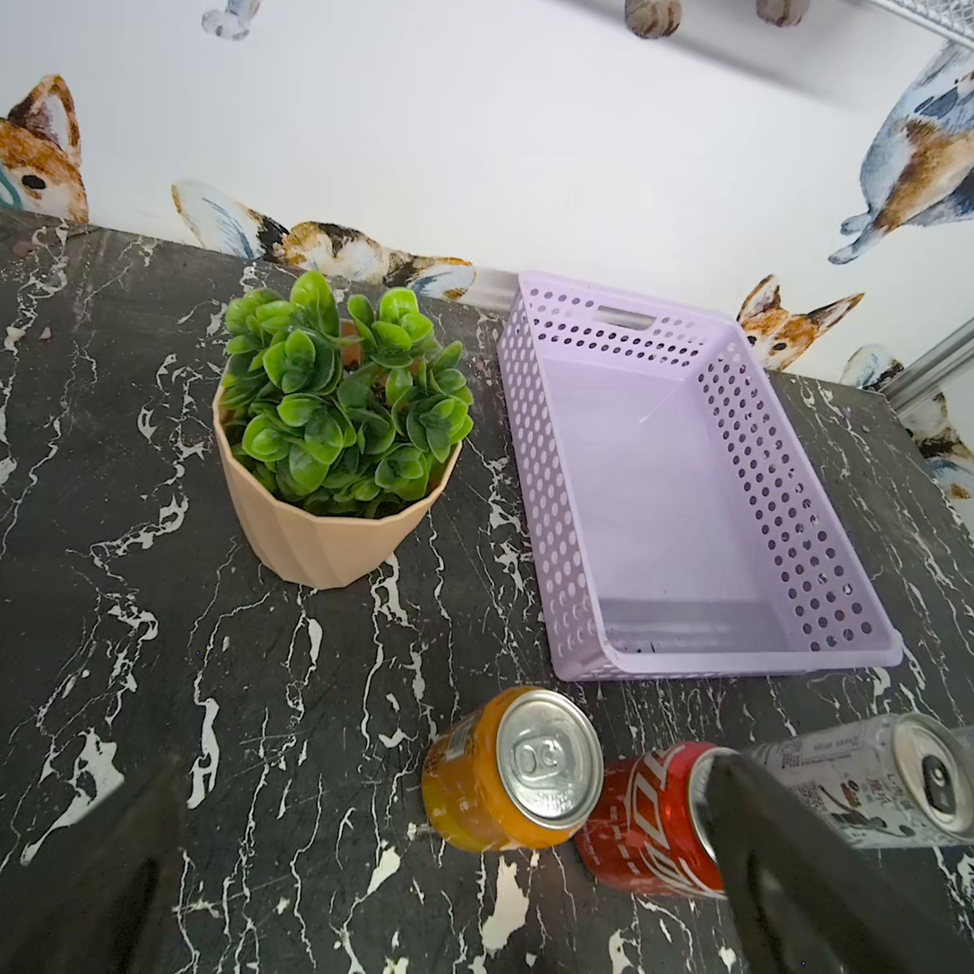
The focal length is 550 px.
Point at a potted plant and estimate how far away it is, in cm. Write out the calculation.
Location: (342, 400)
Opposite edges: (215, 417), (460, 447)
Apparent size = √((460 − 215)² + (447 − 417)²) = 247 px
True size ≈ 13.0 cm
Depth = focal length × true size ÷ apparent size = 550 × 13.0 ÷ 247 = 28.9 cm
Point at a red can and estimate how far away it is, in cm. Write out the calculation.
Location: (640, 840)
Opposite edges: (647, 894), (654, 751)
Apparent size = √((654 − 647)² + (894 − 751)²) = 143 px
True size ≈ 7.4 cm
Depth = focal length × true size ÷ apparent size = 550 × 7.4 ÷ 143 = 28.5 cm
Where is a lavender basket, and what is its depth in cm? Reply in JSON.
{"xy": [700, 573], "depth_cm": 48.4}
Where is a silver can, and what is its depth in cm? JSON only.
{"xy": [884, 773], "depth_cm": 27.3}
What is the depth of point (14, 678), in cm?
29.8
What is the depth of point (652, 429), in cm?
56.2
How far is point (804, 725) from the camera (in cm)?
43.9
